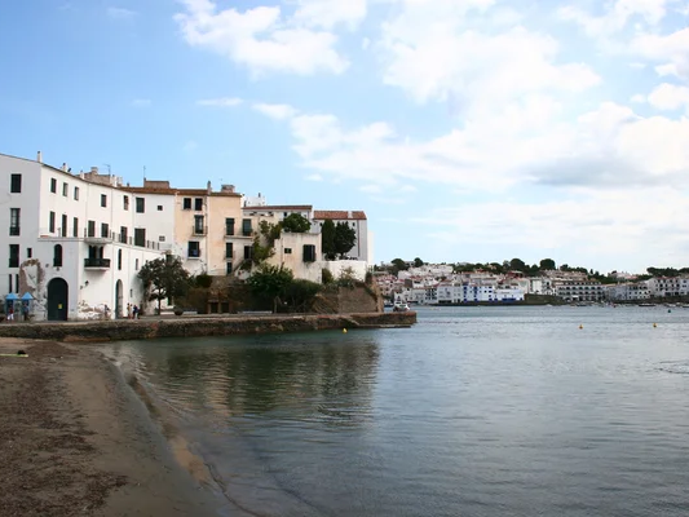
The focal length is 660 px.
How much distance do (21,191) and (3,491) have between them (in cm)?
4717

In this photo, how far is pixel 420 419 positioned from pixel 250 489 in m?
7.65

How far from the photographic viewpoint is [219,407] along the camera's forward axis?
1819 cm

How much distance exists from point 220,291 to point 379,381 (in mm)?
47228

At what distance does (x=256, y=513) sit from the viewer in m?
8.83

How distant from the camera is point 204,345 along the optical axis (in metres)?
43.1

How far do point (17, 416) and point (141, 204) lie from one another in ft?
190

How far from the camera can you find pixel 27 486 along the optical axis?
8065 millimetres

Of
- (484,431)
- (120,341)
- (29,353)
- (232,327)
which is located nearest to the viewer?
(484,431)

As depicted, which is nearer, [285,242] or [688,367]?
[688,367]

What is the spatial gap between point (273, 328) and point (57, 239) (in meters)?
19.4

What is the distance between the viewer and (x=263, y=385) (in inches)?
913

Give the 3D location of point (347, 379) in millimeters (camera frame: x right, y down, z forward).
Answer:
(99, 4688, 25594)

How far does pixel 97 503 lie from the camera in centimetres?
788

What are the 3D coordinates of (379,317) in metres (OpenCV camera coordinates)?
(3.85, 6.50, 72.83)

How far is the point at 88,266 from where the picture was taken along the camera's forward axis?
50941mm

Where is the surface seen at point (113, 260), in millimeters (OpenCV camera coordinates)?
(-18679, 159, 53523)

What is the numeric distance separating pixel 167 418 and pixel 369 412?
526 centimetres

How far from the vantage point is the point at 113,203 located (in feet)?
206

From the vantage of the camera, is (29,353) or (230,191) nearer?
(29,353)

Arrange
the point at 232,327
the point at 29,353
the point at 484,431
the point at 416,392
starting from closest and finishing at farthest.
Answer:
the point at 484,431 → the point at 416,392 → the point at 29,353 → the point at 232,327

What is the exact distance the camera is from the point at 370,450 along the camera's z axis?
1322 centimetres

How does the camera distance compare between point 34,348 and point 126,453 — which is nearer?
point 126,453
